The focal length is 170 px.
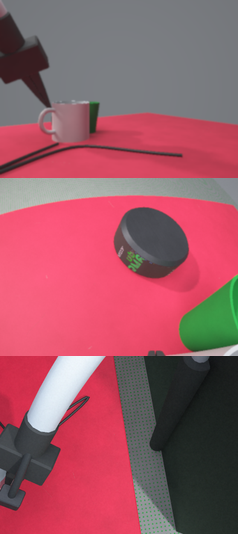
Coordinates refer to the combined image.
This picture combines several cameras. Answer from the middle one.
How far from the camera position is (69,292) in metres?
0.15

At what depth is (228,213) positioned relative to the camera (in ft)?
1.24

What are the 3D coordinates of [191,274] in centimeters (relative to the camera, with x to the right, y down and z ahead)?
(9.5, 0.9, 20.7)

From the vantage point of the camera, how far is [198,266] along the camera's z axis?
8.64 inches

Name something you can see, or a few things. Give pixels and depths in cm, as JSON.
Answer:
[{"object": "cup", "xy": [221, 320], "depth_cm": 10.0}, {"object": "can", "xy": [150, 243], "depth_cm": 16.0}]

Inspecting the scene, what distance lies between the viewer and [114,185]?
6.037ft

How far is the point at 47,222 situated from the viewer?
0.590ft

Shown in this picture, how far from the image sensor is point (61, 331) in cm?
12.8

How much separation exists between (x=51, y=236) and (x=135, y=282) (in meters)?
0.11

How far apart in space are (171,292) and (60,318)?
122mm

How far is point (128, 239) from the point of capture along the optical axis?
0.515 ft

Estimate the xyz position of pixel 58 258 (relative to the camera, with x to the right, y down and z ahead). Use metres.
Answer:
(-0.062, -0.010, 0.162)

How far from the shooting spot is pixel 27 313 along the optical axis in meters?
0.13
